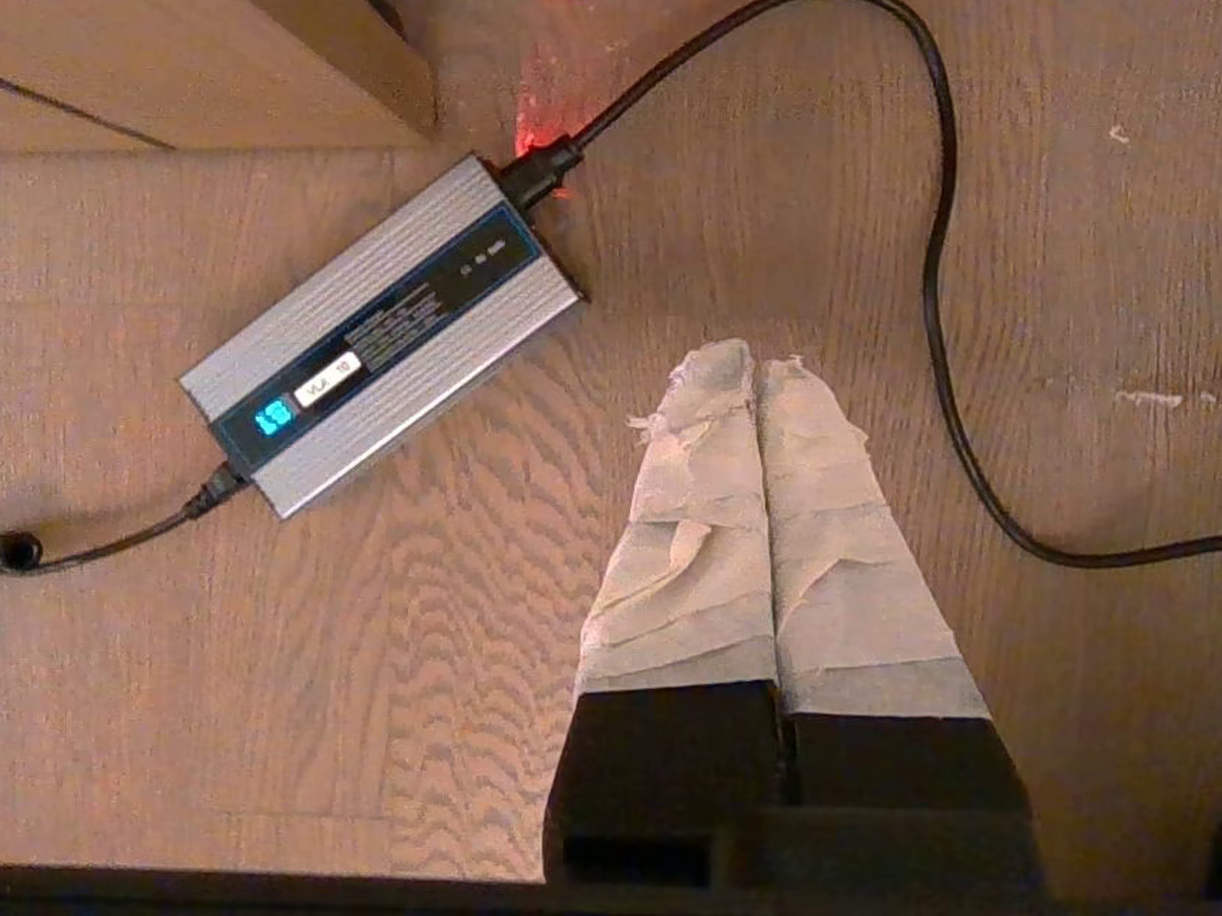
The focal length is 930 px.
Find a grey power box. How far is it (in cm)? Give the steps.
Location: (423, 306)
Edge pixels: (229, 457), (529, 227)
Apparent span = √((529 − 229)² + (457 − 227)²) = 378 px
Actual span ≈ 21.1 cm
Distance from the camera = focal length × actual span ÷ apparent span = 930 × 21.1 ÷ 378 = 51.9 cm
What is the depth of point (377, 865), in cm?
58.5
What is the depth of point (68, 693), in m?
0.587
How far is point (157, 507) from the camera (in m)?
0.576
